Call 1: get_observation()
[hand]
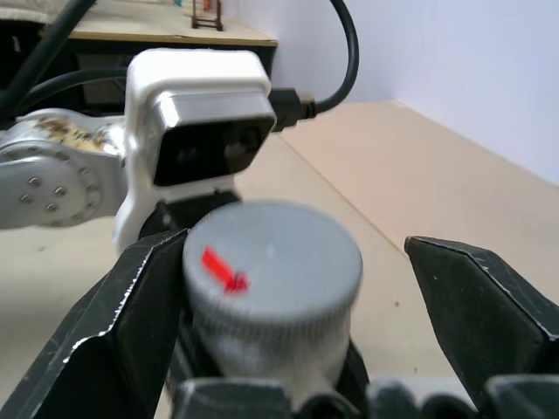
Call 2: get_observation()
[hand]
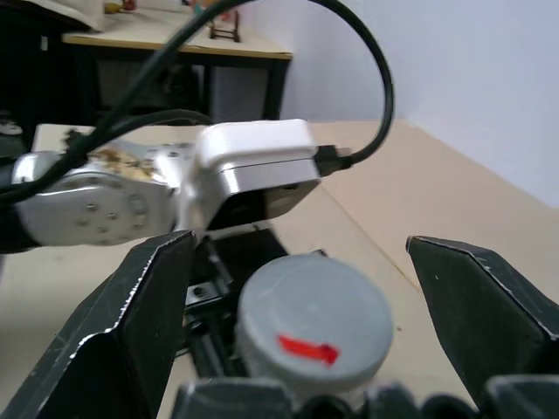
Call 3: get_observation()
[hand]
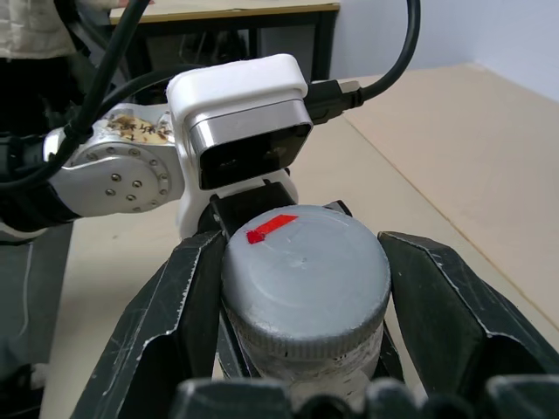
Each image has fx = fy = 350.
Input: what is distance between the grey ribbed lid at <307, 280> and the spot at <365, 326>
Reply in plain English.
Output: The distance is about 1.7 cm.
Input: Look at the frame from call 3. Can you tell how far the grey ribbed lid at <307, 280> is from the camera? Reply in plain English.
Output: 8.6 cm, roughly.
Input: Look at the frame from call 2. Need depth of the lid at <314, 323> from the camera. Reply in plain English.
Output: 10.4 cm.
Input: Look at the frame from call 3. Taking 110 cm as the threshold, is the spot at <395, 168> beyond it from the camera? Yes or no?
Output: No
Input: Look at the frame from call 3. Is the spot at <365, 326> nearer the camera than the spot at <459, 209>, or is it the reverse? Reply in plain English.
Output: the spot at <365, 326>
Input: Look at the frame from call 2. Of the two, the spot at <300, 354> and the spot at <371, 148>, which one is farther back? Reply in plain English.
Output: The spot at <371, 148> is farther.
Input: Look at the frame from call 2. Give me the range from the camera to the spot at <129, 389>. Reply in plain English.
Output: It's about 6.1 cm away.
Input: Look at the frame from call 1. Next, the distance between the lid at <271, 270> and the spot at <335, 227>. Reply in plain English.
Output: Close to 2.6 cm.
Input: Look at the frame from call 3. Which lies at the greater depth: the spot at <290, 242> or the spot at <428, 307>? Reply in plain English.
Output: Farther: the spot at <290, 242>
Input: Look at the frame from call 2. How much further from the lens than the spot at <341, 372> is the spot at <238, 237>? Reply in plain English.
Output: It's 8.2 cm deeper.
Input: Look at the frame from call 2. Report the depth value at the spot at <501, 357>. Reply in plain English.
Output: Maybe 6.6 cm.
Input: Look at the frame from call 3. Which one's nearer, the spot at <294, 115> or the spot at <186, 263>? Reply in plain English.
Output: The spot at <186, 263> is in front.
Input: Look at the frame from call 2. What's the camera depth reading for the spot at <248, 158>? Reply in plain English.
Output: Roughly 12.0 cm.
